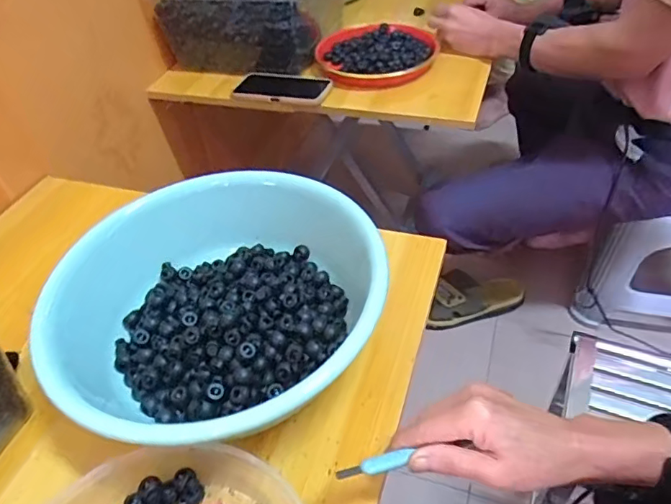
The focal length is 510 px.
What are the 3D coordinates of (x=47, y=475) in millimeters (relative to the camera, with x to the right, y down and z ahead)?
(-245, 190, 435)

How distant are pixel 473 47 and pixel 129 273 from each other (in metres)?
0.68

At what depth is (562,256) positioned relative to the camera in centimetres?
120.4

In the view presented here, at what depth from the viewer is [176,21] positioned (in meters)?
0.88

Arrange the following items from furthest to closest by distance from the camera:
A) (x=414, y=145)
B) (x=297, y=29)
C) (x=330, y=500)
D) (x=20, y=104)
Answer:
(x=414, y=145)
(x=297, y=29)
(x=20, y=104)
(x=330, y=500)

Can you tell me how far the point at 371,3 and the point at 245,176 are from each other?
70.6 cm

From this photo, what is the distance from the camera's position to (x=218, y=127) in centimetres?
115.9

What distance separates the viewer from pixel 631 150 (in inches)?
31.30

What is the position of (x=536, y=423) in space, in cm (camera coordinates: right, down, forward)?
(13.5, 11.6, 34.4)

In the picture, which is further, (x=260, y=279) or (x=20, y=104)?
(x=20, y=104)

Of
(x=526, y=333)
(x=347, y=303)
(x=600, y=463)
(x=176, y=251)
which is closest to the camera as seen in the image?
(x=600, y=463)

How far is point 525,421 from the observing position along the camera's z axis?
343mm

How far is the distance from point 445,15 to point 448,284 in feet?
1.69

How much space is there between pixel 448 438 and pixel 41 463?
1.147 feet

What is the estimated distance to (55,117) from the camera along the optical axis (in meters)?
0.77

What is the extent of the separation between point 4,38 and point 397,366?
675 millimetres

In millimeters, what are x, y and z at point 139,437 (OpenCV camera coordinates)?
(-133, 126, 347)

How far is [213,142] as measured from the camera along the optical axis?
119.1 centimetres

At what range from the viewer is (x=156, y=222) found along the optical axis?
20.87 inches

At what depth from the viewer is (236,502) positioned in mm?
403

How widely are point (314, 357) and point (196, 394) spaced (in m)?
0.11

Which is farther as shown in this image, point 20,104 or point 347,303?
point 20,104

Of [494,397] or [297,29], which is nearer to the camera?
[494,397]
